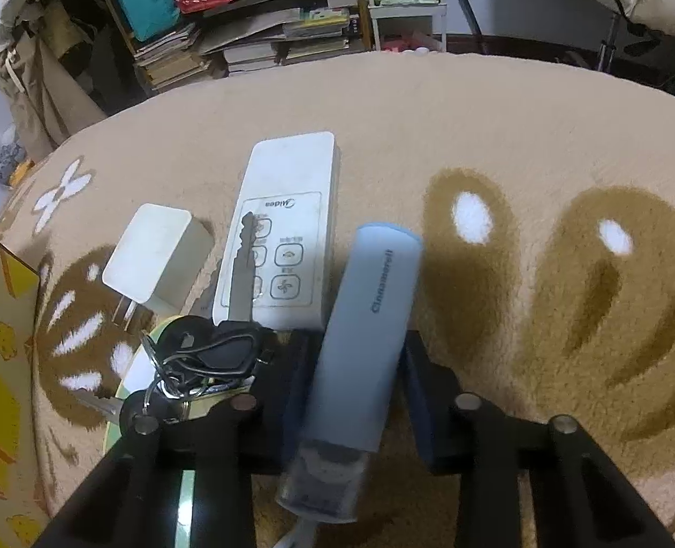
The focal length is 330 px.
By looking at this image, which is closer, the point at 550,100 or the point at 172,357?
the point at 172,357

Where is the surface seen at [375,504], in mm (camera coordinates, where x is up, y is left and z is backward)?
(-84, -12, -98)

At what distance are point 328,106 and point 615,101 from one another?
9.39 inches

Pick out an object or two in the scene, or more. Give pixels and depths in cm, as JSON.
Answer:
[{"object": "pale blue cinnamoroll case", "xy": [361, 344], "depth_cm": 10.5}, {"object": "round greenish disc", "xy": [142, 381], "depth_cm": 12.0}, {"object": "white midea remote", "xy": [286, 231], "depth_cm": 14.2}]

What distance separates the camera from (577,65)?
678 millimetres

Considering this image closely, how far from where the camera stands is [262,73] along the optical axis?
0.825 ft

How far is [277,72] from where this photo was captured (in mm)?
246

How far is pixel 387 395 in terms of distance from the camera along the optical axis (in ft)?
0.325

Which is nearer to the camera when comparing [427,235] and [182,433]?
[182,433]

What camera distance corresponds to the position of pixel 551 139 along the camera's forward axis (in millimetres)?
156

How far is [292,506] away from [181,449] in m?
0.044

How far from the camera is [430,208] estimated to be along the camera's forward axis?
14.9 centimetres

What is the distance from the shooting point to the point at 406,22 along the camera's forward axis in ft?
2.556

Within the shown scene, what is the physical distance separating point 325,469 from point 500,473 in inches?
2.21

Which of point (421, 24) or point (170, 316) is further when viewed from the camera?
point (421, 24)

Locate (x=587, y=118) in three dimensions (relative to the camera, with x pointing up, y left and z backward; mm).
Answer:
(107, -174, -162)

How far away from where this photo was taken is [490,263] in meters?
0.130

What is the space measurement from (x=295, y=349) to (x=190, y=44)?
0.951 metres
